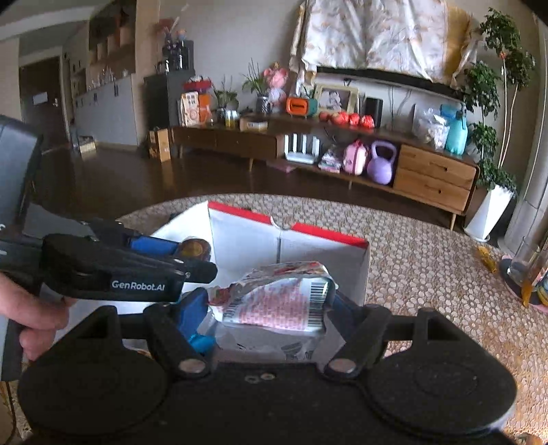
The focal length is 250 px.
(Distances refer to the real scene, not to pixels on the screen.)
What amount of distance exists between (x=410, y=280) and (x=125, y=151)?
3321mm

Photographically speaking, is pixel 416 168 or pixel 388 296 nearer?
pixel 388 296

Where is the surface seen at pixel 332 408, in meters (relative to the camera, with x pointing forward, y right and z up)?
(0.042, 0.013, -0.036)

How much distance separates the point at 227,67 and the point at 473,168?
2064 millimetres

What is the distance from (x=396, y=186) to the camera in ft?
4.578

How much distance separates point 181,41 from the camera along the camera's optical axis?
6.099 feet

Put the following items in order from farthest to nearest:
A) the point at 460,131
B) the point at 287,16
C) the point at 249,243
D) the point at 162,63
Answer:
the point at 162,63, the point at 287,16, the point at 460,131, the point at 249,243

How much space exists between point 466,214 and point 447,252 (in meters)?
1.196

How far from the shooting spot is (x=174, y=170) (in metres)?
2.085

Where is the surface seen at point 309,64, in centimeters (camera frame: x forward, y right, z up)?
(145.3, 27.2, 114.3)

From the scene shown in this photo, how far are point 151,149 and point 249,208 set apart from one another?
2242 millimetres

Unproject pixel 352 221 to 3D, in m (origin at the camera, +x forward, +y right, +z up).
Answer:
(0.490, 0.166, 0.023)

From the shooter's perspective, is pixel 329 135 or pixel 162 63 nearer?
pixel 329 135

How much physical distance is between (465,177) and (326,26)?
4.360ft

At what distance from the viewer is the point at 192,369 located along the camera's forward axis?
5.2cm

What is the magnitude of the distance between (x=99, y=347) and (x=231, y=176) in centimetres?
194.3

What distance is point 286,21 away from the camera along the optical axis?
144.8cm

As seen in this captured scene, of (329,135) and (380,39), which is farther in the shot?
(329,135)

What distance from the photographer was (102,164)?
246.8 centimetres

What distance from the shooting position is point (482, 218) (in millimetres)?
1134

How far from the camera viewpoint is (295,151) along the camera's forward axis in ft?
5.966

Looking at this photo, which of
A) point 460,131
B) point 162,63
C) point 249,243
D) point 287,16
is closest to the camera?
point 249,243

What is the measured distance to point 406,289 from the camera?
0.335m
